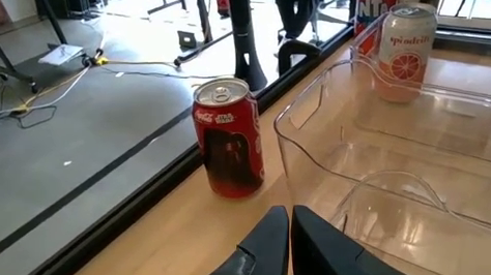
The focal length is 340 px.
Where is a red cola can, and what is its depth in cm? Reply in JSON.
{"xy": [228, 136], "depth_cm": 32.2}
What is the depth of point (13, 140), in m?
2.296
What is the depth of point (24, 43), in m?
3.648
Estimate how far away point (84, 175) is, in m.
1.908
